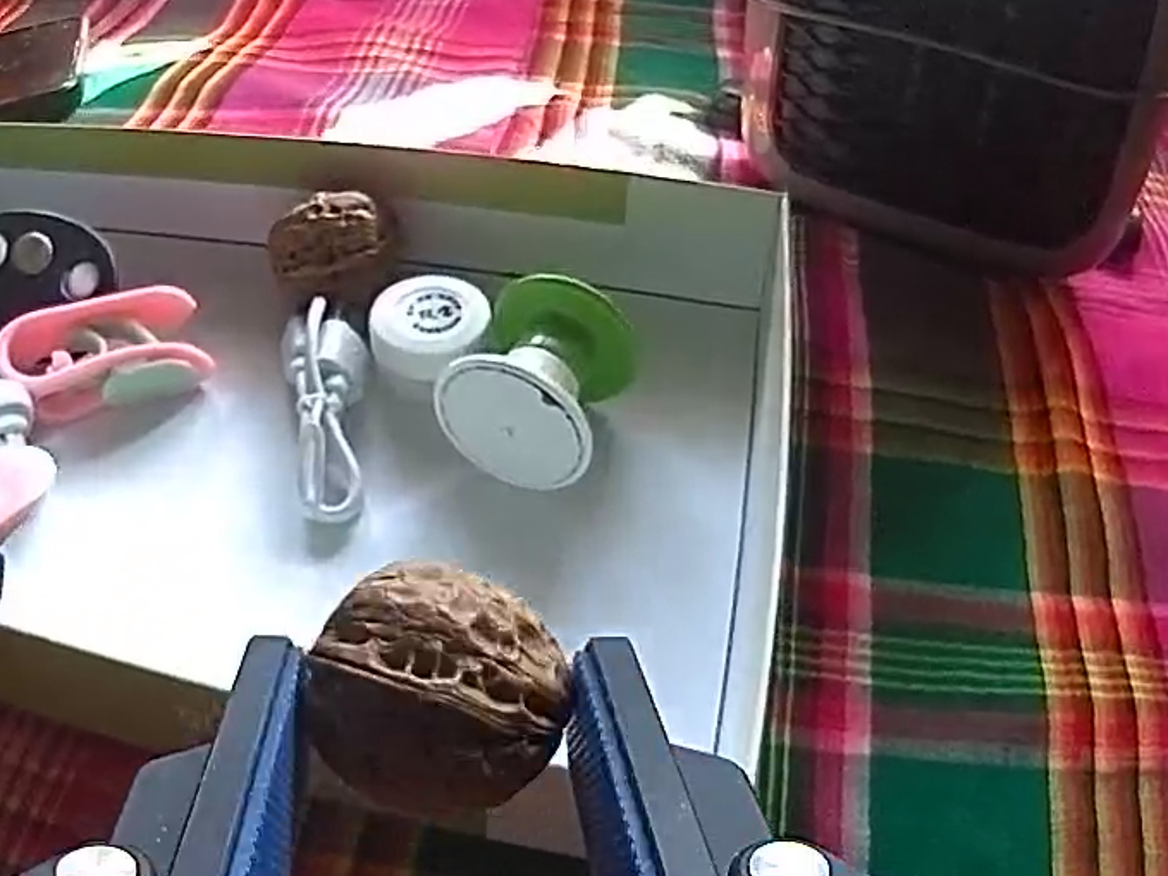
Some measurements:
grip width for the walnut at pixel column 430, row 680: 1.1 in
camera depth of the walnut at pixel column 430, row 680: 4.4 in
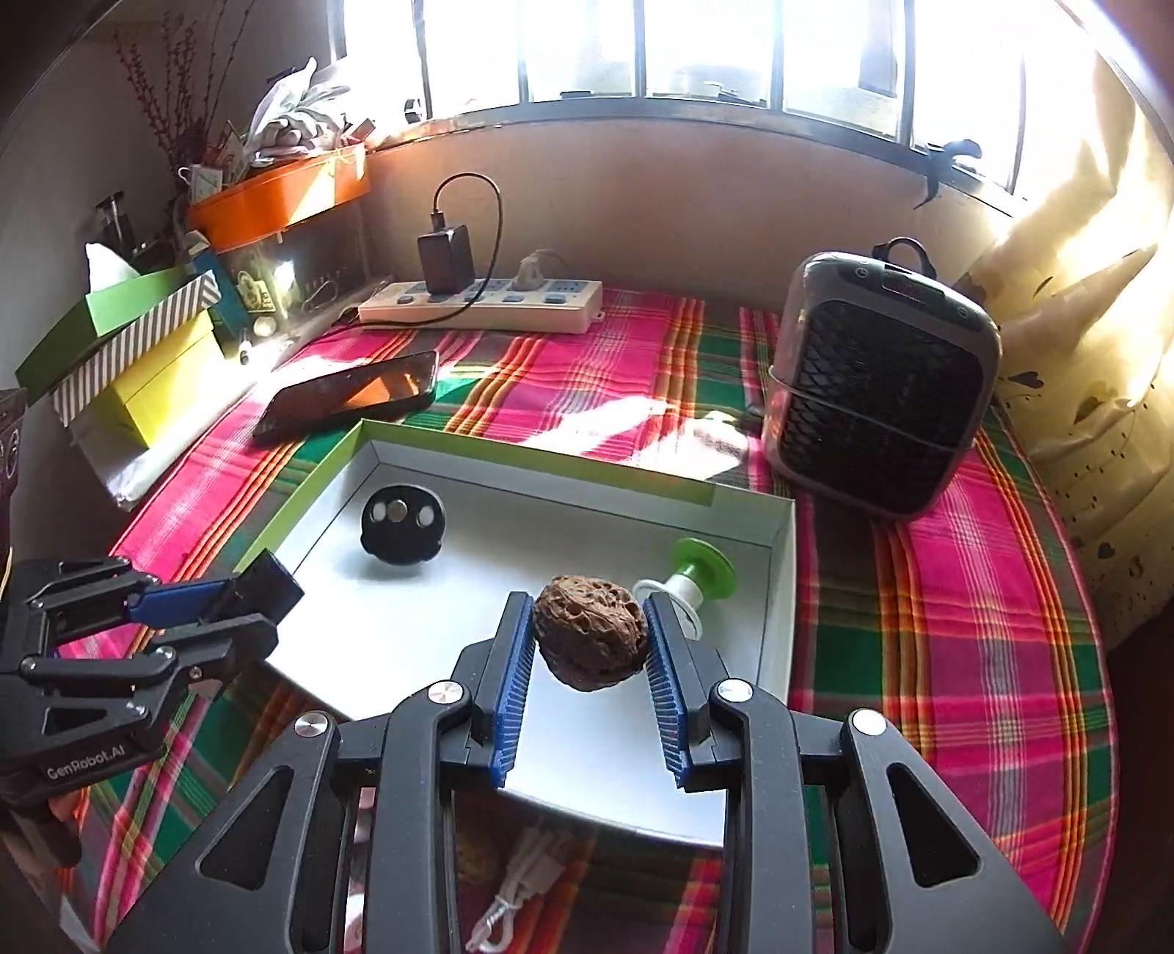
camera depth of the tray at pixel column 373, row 630: 7.5 in
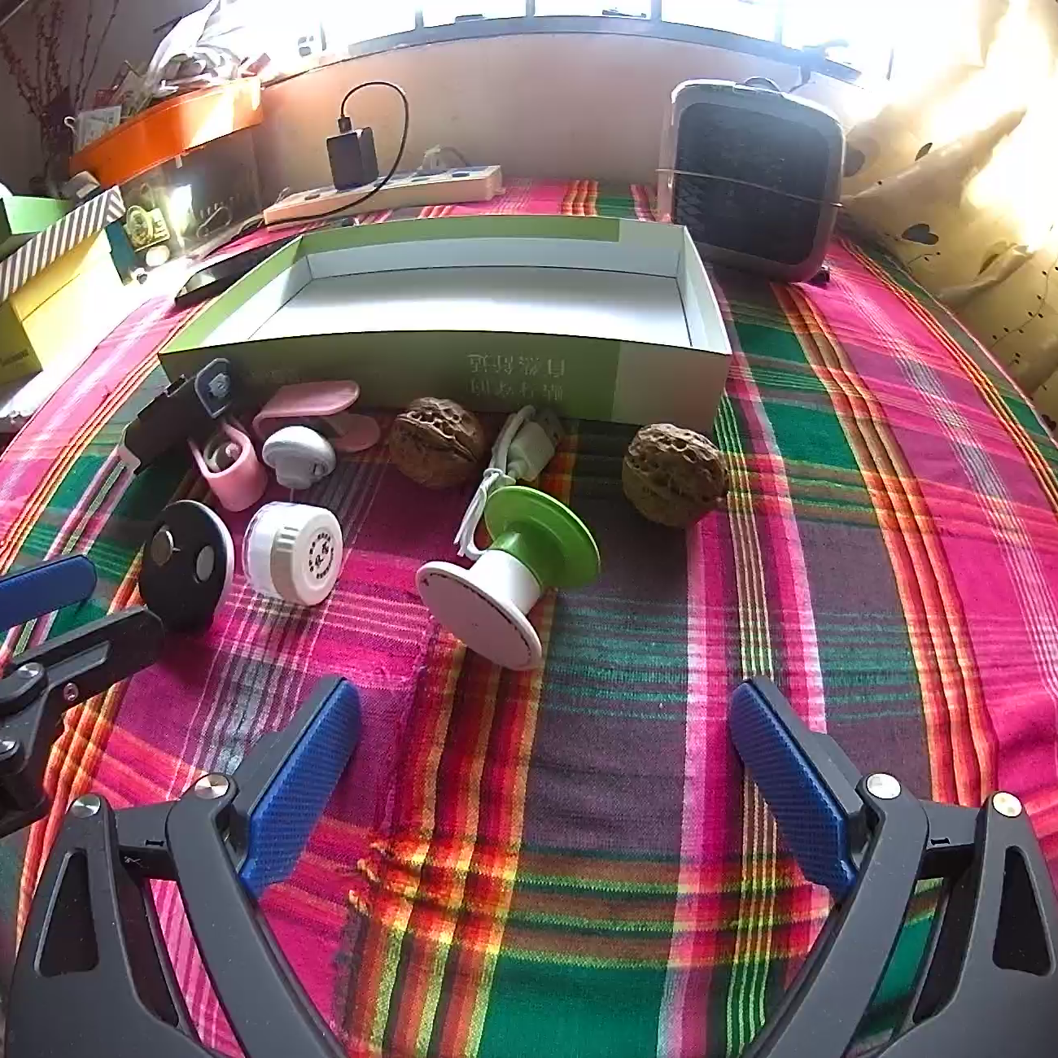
camera depth of the black round disc: 4.9 in
